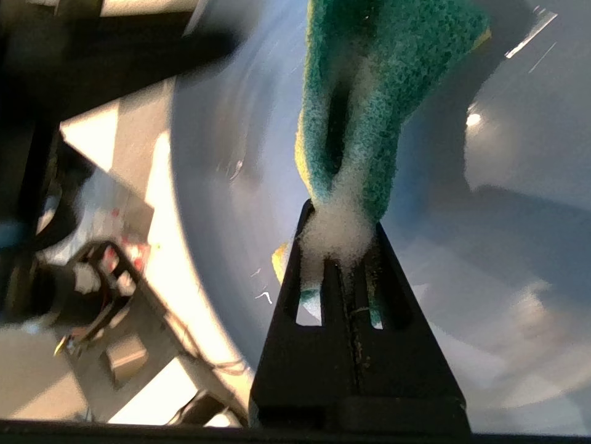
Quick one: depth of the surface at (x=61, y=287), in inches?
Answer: I'd say 18.9 in.
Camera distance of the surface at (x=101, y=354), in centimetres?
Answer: 54.2 cm from the camera.
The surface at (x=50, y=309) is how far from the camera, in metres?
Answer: Maybe 0.469 m.
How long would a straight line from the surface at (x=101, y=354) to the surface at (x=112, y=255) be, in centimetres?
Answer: Roughly 13.6 cm in a straight line.
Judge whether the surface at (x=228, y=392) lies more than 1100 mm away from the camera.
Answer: No.
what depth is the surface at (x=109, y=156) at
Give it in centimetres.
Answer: The camera is 53.2 cm from the surface at (x=109, y=156).
